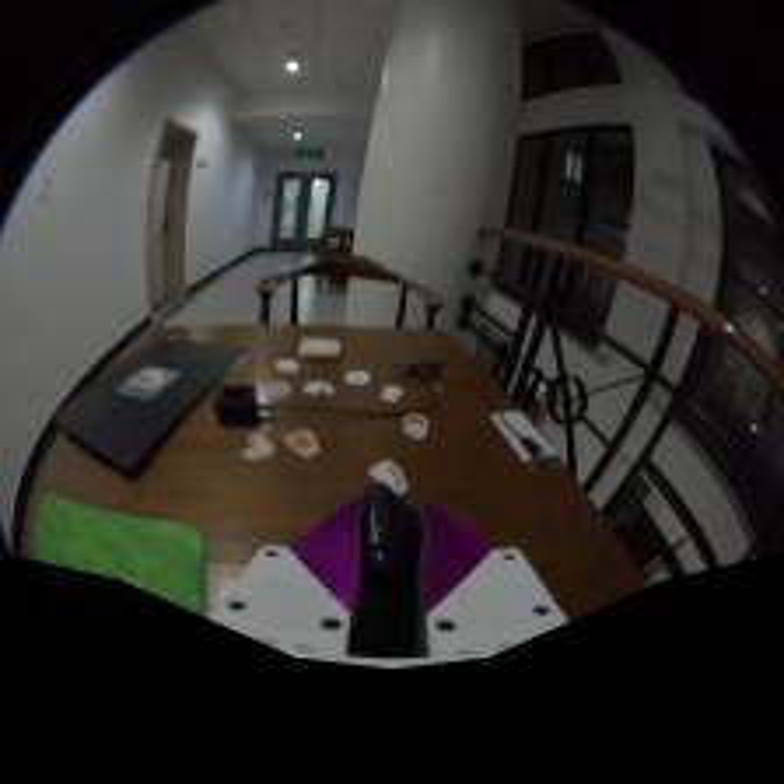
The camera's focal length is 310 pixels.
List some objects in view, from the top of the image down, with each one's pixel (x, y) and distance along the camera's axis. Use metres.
- wooden chair: [362, 267]; 1.189 m
- white notepad: [313, 348]; 0.495 m
- paper sticker: [285, 365]; 0.464 m
- black power adapter: [236, 404]; 0.315 m
- paper sticker: [414, 425]; 0.383 m
- paper sticker: [302, 442]; 0.324 m
- paper sticker: [257, 449]; 0.301 m
- paper sticker: [390, 474]; 0.305 m

